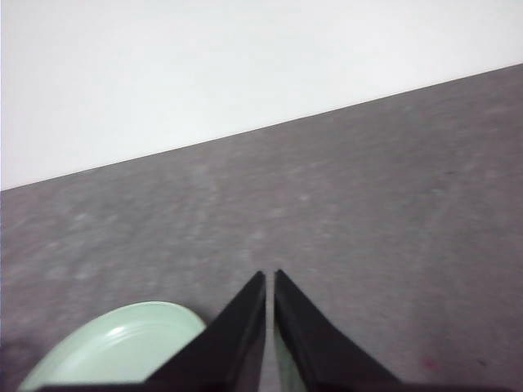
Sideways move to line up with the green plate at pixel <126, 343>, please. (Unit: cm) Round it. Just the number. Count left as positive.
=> 15
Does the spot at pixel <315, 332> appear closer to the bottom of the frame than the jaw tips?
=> yes
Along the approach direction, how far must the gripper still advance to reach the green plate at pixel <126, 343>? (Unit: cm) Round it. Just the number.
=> 20
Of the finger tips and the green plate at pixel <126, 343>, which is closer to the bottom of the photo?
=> the green plate at pixel <126, 343>
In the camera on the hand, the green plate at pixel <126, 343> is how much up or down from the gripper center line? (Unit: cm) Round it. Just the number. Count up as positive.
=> -21
